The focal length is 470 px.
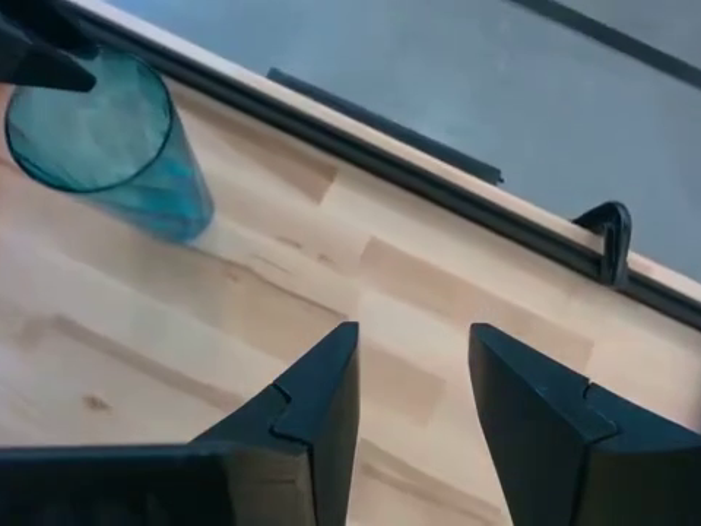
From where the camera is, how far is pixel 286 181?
1.491ft

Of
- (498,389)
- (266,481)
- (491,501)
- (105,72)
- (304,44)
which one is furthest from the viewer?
(304,44)

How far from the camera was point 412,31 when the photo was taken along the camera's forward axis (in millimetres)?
1670

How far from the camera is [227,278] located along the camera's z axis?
1.406ft

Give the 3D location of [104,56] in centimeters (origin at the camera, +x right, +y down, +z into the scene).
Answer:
(-14.0, -11.8, 28.0)

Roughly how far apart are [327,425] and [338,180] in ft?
1.34

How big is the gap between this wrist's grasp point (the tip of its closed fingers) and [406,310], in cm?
32.9

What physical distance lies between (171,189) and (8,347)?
22.0cm

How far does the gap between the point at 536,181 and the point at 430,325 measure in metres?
1.30

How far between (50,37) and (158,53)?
0.687ft

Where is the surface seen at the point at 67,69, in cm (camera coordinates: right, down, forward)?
(-15.1, -10.3, 26.2)

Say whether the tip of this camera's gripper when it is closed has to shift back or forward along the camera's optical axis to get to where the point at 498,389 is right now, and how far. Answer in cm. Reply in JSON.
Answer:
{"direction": "back", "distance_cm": 2.1}

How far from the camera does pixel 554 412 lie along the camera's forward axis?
0.07 meters

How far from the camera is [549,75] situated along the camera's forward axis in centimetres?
167.7

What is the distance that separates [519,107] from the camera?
5.352ft

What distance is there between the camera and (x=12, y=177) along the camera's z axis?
1.434 ft

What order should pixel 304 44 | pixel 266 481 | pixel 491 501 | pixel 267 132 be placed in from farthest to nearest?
pixel 304 44 > pixel 267 132 > pixel 491 501 > pixel 266 481

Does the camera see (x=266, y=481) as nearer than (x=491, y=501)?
Yes

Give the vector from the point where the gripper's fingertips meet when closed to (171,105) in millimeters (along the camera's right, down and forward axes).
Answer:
(-119, -108, 166)

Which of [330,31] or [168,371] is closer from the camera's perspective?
[168,371]

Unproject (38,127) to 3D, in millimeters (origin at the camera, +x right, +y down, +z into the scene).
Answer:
(-176, -76, 279)

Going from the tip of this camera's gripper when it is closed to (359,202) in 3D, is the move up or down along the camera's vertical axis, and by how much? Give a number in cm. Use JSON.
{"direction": "up", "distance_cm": 7.7}

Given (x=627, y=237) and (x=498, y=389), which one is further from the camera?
(x=627, y=237)

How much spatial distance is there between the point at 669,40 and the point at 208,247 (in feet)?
6.81

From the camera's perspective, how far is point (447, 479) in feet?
1.32

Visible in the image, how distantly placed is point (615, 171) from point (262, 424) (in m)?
1.84

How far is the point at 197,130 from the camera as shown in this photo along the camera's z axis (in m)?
0.46
